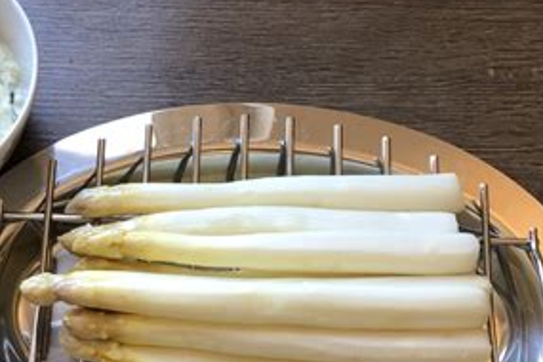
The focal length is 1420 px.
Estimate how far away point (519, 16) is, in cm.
80.0
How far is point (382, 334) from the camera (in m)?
0.66
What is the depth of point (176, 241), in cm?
67.4
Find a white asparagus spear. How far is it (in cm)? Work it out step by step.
Location: (277, 298)
Endpoints: (21, 290), (486, 305)
Span in the image = sqrt((486 - 21)^2 + (305 - 290)^2) = 465 px
Physical span: about 21.6 cm
Depth = focal length * physical span / span in the image = 1420 * 21.6 / 465 = 66.0 cm
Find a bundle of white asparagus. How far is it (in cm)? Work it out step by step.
Location: (277, 282)
Endpoints: (29, 279), (490, 290)
Span in the image = sqrt((490 - 29)^2 + (290 - 279)^2) = 461 px
Physical span: about 21.7 cm
Depth = focal length * physical span / span in the image = 1420 * 21.7 / 461 = 66.8 cm
